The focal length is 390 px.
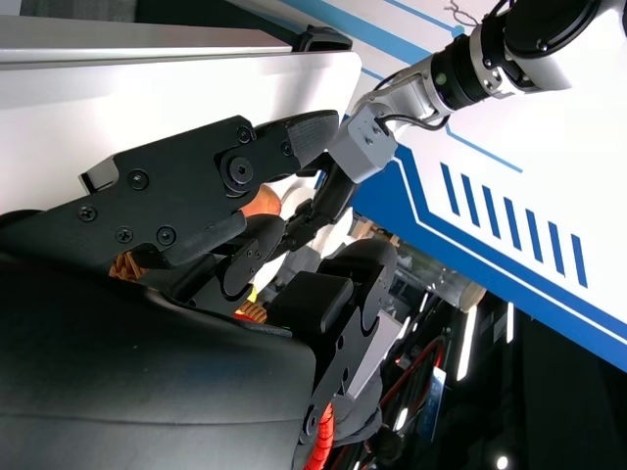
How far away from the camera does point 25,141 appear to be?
0.635 feet

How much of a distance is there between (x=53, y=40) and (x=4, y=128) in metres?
0.053

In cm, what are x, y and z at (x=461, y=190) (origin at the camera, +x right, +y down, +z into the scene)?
(40.1, -13.0, 106.2)

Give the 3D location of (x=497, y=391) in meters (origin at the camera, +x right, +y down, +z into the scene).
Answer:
(1.793, 1.521, 3.796)

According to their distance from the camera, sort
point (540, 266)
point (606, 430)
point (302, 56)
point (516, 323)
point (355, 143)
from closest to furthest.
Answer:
point (355, 143) < point (302, 56) < point (540, 266) < point (606, 430) < point (516, 323)

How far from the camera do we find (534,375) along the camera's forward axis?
343.0 cm

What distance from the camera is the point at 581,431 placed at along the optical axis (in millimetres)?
2729

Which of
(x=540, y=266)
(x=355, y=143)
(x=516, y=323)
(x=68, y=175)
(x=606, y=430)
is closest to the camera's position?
(x=68, y=175)

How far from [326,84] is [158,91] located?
30.6 cm

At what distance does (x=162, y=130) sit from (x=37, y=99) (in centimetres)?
10.0

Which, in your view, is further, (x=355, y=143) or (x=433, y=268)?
(x=433, y=268)

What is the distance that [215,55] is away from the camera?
296 millimetres

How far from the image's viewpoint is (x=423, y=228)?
118.3cm

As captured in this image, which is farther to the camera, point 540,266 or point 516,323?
point 516,323

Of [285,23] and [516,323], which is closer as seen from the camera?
[285,23]

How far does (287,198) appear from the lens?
0.587m

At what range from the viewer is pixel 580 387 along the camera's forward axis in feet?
9.623

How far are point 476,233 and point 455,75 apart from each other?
810 mm

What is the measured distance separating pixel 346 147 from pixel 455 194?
32.65 inches

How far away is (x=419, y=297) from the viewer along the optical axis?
4988 millimetres

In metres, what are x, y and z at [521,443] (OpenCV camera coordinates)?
(1.700, 1.701, 3.160)

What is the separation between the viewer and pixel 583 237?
971 millimetres

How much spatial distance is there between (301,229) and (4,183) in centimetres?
31.0
